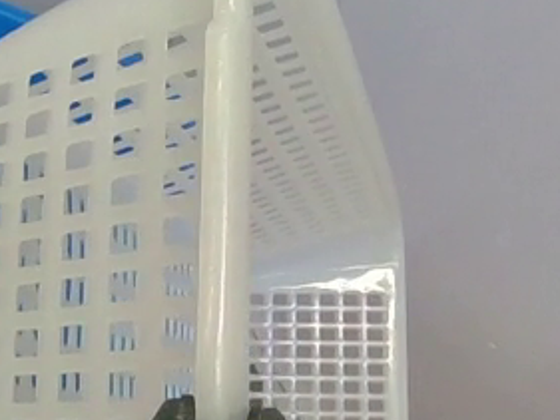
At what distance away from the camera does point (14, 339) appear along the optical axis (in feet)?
0.66

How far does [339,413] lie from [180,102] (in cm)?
18.2

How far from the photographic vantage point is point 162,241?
6.99 inches

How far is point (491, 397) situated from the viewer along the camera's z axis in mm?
644

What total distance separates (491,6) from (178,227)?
0.51 metres

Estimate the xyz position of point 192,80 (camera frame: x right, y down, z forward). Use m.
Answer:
(-0.020, -0.029, 0.182)

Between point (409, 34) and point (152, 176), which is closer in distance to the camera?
point (152, 176)

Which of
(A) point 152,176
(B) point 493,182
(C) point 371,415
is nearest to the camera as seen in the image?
(A) point 152,176

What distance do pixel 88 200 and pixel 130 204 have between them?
0.01m

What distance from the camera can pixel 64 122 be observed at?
0.20 metres

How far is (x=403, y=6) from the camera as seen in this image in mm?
686

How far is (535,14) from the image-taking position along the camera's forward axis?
606mm

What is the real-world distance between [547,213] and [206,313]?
512 millimetres

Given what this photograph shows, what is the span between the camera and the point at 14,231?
0.678ft

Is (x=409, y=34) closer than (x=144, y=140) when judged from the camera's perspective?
No

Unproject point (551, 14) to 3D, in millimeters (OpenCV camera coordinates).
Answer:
(193, -138, 597)

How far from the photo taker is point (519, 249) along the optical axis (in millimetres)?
623

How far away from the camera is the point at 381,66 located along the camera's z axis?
0.70 m

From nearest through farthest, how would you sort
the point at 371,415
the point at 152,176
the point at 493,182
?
the point at 152,176
the point at 371,415
the point at 493,182

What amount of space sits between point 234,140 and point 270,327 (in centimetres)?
18.5

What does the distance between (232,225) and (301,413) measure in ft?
0.63

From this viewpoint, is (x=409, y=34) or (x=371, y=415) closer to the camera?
(x=371, y=415)

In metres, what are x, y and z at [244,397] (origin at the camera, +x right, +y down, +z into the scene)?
(-0.006, 0.033, 0.134)
